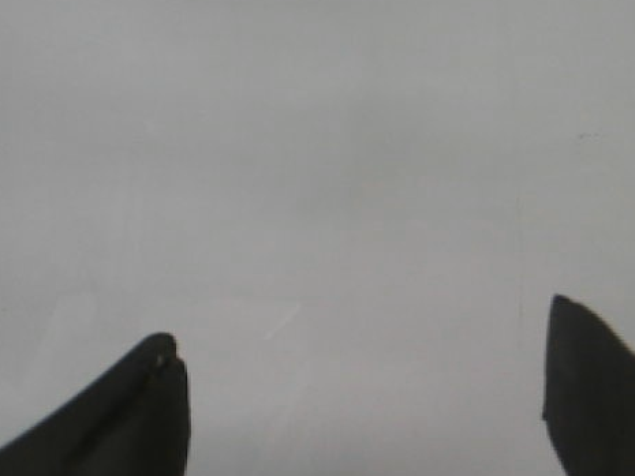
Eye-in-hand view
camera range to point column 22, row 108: 323 millimeters
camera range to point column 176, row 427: 112 millimeters
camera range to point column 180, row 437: 115 millimeters
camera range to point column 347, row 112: 308 millimeters
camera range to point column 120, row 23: 304 millimeters
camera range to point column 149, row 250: 345 millimeters
